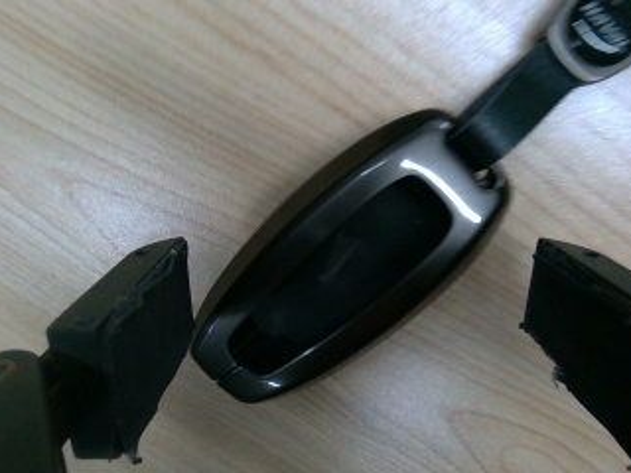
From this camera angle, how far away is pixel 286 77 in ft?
0.346

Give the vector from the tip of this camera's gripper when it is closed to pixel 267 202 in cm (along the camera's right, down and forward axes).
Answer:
(-2.3, -1.6, 0.2)

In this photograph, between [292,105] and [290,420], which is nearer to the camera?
[292,105]

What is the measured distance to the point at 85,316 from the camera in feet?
0.211

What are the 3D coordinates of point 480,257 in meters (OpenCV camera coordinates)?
(0.043, 0.005, 0.113)

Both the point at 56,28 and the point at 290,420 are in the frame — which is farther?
the point at 290,420

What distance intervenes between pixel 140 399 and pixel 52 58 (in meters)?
0.091

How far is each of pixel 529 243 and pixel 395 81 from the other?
0.177ft

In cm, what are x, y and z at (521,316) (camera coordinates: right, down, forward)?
(5.6, 2.2, 11.6)

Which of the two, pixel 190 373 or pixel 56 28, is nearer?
pixel 56 28

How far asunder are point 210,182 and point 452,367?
8.5 centimetres

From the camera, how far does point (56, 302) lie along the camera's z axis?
0.420 feet

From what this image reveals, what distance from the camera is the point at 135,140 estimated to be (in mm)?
113

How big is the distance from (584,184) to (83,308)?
11.2cm

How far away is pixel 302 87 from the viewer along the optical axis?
106 mm

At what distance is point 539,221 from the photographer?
0.108 meters

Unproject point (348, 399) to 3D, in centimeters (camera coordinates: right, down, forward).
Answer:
(1.0, 4.8, 12.7)

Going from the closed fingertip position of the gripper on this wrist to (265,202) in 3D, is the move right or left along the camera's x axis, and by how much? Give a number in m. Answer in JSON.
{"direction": "left", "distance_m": 0.024}

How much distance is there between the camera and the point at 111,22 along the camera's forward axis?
10.6cm

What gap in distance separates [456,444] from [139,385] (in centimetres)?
9.9

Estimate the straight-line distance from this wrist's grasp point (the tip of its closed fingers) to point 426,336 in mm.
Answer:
31

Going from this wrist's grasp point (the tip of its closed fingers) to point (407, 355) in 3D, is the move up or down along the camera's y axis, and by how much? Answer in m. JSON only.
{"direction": "down", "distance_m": 0.028}

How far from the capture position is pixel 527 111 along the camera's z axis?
0.091m

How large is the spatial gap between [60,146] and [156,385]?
75mm

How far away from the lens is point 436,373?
12.3 cm
